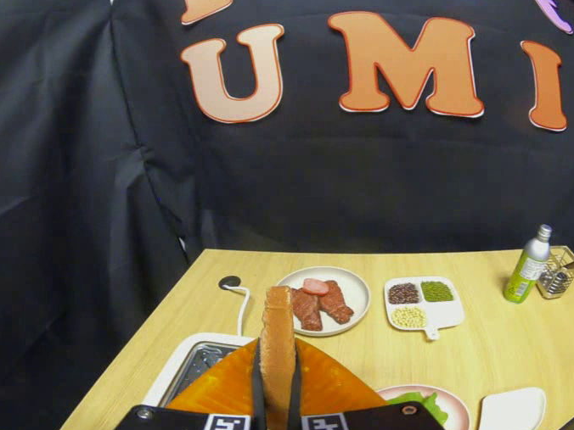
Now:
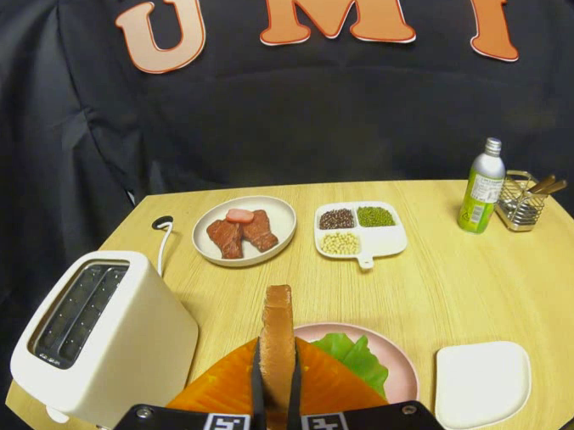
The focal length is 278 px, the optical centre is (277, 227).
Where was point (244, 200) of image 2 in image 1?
[315, 270]
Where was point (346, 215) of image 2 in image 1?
[411, 289]
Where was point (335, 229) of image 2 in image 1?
[404, 303]
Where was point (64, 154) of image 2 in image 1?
[118, 192]
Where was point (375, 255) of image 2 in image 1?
[439, 327]
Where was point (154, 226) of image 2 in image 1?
[221, 286]
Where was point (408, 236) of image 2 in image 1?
[465, 308]
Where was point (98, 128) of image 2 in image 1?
[155, 170]
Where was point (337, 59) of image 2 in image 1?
[409, 131]
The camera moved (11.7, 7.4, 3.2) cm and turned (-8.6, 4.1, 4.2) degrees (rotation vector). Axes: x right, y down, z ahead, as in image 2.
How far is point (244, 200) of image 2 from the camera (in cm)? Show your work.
Same point in image 1: (315, 270)
Lens distortion: too large to triangulate
Depth ≈ 59.3 cm
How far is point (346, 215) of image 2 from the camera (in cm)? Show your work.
Same point in image 1: (411, 289)
Lens distortion: too large to triangulate
Depth ≈ 51.8 cm
